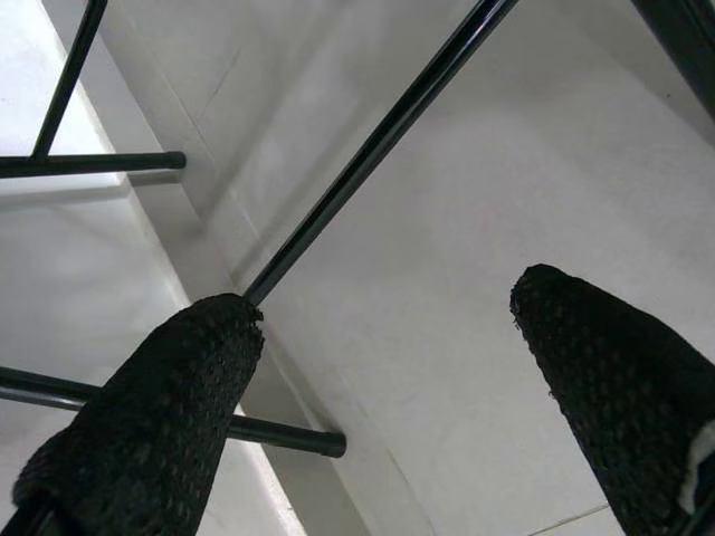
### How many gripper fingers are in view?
Two fingers

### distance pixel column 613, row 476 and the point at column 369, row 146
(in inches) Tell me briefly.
13.6 in or so.

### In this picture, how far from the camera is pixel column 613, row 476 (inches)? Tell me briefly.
Maybe 2.7 in.

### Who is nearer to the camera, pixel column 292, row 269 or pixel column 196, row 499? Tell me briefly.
Closer: pixel column 196, row 499

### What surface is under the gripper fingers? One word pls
Floor

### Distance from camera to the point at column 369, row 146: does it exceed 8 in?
yep

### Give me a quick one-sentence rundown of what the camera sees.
Two black textured gripper fingers are over a pale tiled floor, with dark metal tubes of some frame or furniture around them.

